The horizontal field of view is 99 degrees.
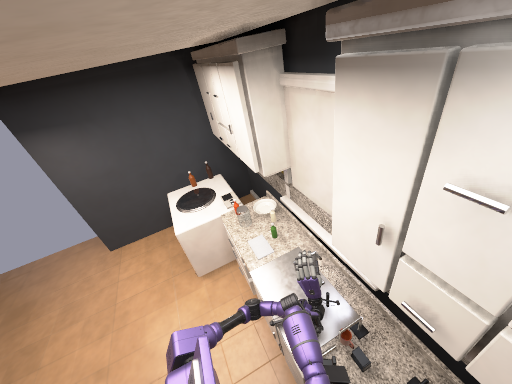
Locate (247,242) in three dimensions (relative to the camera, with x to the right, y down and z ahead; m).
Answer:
(-0.090, 0.534, 2.305)

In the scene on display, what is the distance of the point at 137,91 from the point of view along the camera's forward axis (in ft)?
9.990

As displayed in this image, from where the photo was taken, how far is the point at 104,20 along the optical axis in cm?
53.5

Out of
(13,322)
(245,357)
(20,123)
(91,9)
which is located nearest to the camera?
(91,9)

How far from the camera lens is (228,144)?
265.4 cm

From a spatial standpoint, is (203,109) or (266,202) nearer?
(266,202)

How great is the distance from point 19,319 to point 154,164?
288.4 centimetres

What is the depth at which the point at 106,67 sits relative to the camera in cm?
279.7

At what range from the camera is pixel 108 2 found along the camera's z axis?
1.339 feet

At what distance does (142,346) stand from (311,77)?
10.623 ft

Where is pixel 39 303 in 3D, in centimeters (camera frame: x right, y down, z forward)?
(-326.2, 168.0, 328.6)

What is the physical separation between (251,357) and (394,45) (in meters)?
2.695

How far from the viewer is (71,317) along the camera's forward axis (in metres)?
2.992

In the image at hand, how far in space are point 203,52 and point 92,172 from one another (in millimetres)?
2403

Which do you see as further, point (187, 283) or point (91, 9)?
point (187, 283)

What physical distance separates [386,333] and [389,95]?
4.959ft

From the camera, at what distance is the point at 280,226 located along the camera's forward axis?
2.411 metres

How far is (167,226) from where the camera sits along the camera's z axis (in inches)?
165.40

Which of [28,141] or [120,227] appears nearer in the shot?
[28,141]

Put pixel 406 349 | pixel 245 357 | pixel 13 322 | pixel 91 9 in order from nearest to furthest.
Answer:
pixel 91 9 → pixel 406 349 → pixel 245 357 → pixel 13 322

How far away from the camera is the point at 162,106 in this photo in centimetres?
325.3

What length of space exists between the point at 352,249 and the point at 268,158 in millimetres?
1273

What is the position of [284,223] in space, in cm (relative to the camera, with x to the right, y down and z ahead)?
(31.9, 35.2, 243.8)
